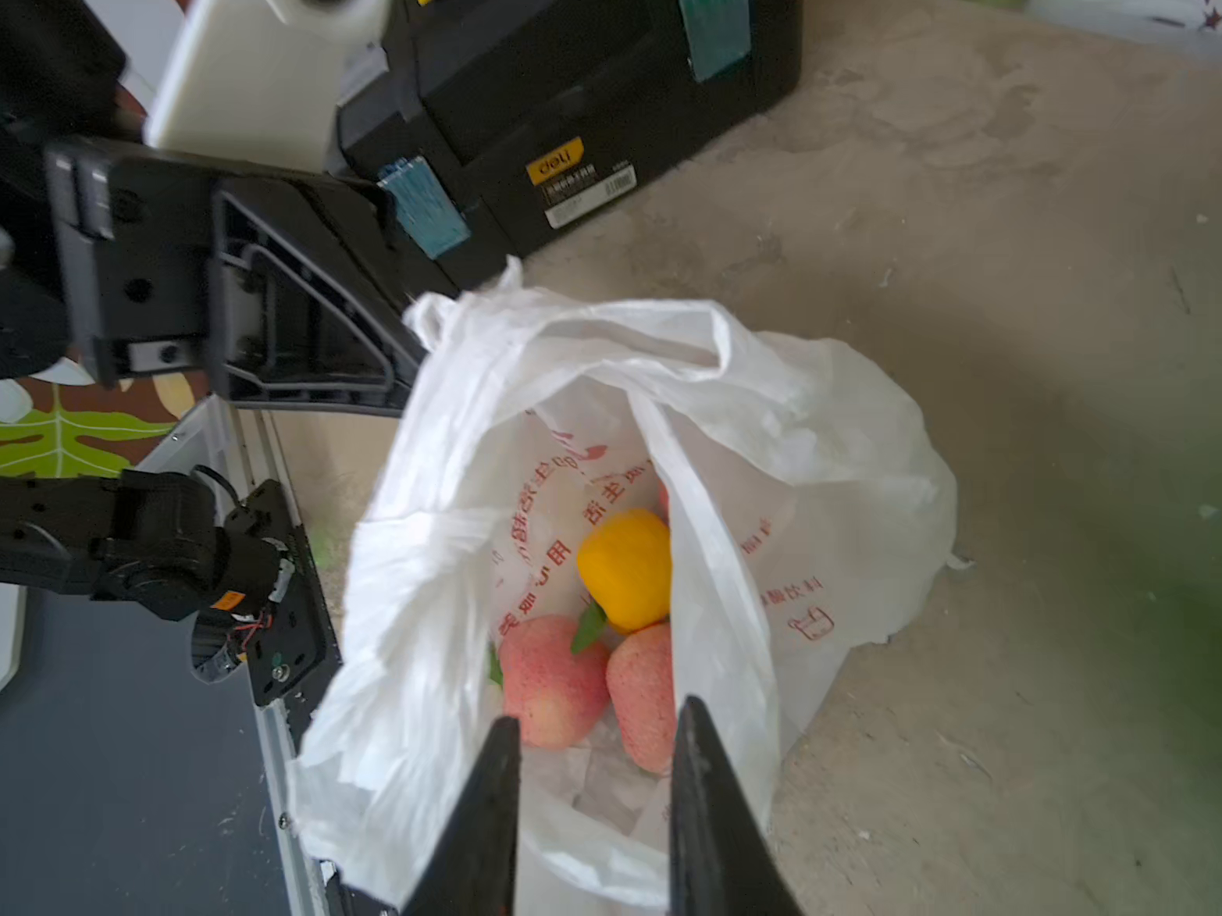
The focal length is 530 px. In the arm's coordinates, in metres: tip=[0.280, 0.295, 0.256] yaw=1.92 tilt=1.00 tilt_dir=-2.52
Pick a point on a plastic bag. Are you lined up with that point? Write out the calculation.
Plastic bag: at (468, 504)
Where the gripper would land if it went straight down: (729, 743)
Error right in the image ≈ -0.017 m
Error up in the image ≈ 0.042 m
Image right, in the arm's axes = (cos(yaw), sin(yaw)) = (cos(1.92), sin(1.92)) = (-0.342, 0.940)
Image up, in the arm's axes = (-sin(yaw), cos(yaw)) = (-0.940, -0.342)
Move = error right * image right + error up * image up = -0.017 * (-0.342, 0.940) + 0.042 * (-0.940, -0.342) = (-0.034, -0.030) m
Target = tip + move = (0.280, 0.295) + (-0.034, -0.030) = (0.246, 0.265) m
Distance to move = sqrt((-0.034)^2 + (-0.030)^2) = 0.045 m
Lined up (within 0.02 m)? 0.045 >= 0.02, so no
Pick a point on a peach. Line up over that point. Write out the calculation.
Peach: at (639, 673)
Where the gripper would land if it went straight down: (729, 743)
Error right in the image ≈ -0.032 m
Error up in the image ≈ 0.030 m
Image right, in the arm's axes = (cos(yaw), sin(yaw)) = (cos(1.92), sin(1.92)) = (-0.342, 0.940)
Image up, in the arm's axes = (-sin(yaw), cos(yaw)) = (-0.940, -0.342)
Move = error right * image right + error up * image up = -0.032 * (-0.342, 0.940) + 0.030 * (-0.940, -0.342) = (-0.017, -0.040) m
Target = tip + move = (0.280, 0.295) + (-0.017, -0.040) = (0.263, 0.255) m
Distance to move = sqrt((-0.017)^2 + (-0.040)^2) = 0.043 m
Lined up to begin with (within 0.02 m)? 0.043 >= 0.02, so no
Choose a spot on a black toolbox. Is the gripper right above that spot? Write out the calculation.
Black toolbox: at (540, 90)
Where the gripper would land if it went straight down: (729, 743)
Error right in the image ≈ -0.064 m
Error up in the image ≈ 0.402 m
Image right, in the arm's axes = (cos(yaw), sin(yaw)) = (cos(1.92), sin(1.92)) = (-0.342, 0.940)
Image up, in the arm's axes = (-sin(yaw), cos(yaw)) = (-0.940, -0.342)
Move = error right * image right + error up * image up = -0.064 * (-0.342, 0.940) + 0.402 * (-0.940, -0.342) = (-0.356, -0.198) m
Target = tip + move = (0.280, 0.295) + (-0.356, -0.198) = (-0.076, 0.097) m
Distance to move = sqrt((-0.356)^2 + (-0.198)^2) = 0.407 m
Lined up (within 0.02 m)? 0.407 >= 0.02, so no
